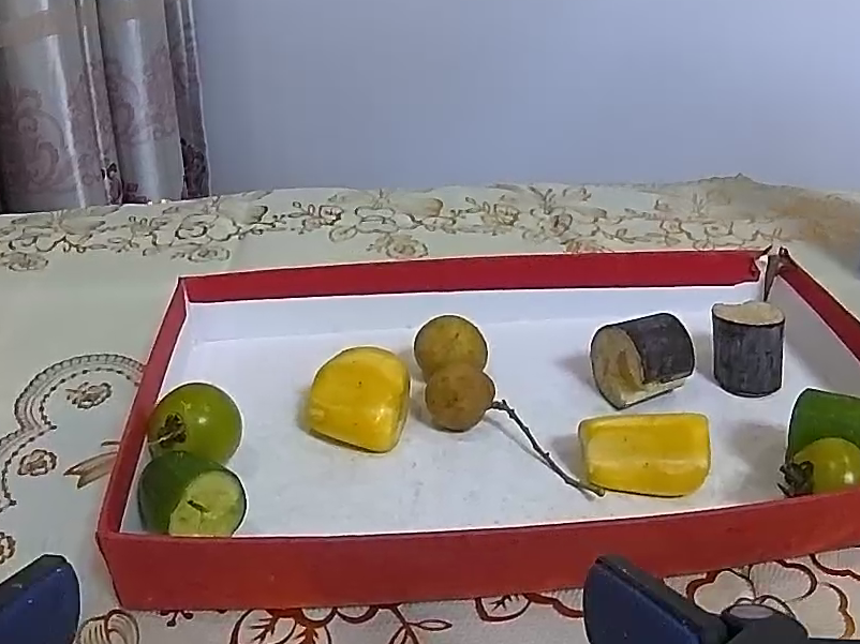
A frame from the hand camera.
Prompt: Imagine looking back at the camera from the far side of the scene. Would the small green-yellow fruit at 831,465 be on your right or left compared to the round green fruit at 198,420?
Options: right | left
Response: left

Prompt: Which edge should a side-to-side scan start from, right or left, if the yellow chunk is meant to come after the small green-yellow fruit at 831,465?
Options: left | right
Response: right

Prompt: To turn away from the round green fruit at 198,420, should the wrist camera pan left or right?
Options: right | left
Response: right

